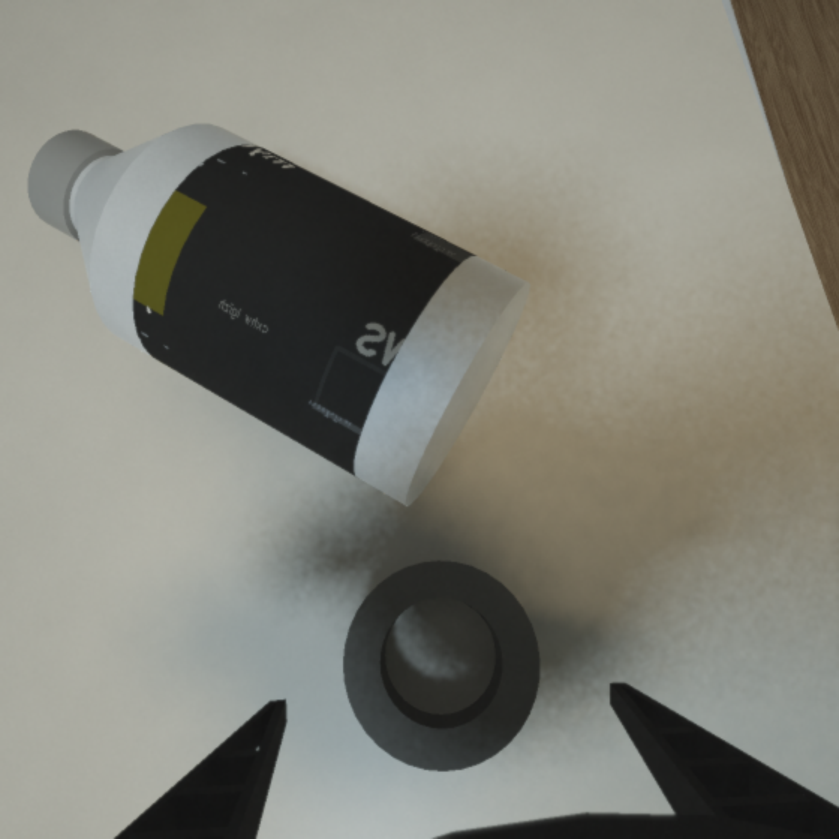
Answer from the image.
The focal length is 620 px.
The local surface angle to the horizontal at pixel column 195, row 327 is 46 deg.
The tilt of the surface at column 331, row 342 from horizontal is 25 deg.
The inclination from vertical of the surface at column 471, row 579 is 90 deg.
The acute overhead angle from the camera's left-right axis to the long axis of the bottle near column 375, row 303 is 30 deg.
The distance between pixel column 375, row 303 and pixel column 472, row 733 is 11.0 centimeters.
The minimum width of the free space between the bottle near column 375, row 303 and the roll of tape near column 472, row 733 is 1.6 centimeters.
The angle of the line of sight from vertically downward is 16 deg.
